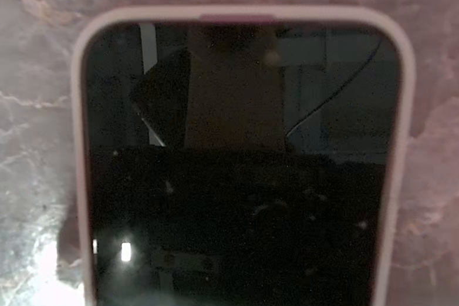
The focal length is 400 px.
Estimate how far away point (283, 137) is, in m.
0.09
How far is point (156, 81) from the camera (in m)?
0.09
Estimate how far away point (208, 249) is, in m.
0.10
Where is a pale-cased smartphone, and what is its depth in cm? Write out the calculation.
Position in the image: (235, 194)
Edge pixels: (80, 253), (391, 253)
Size in pixels = 391 − 80 = 311 px
True size ≈ 8.0 cm
Depth = focal length × true size ÷ size in pixels = 400 × 8.0 ÷ 311 = 10.3 cm
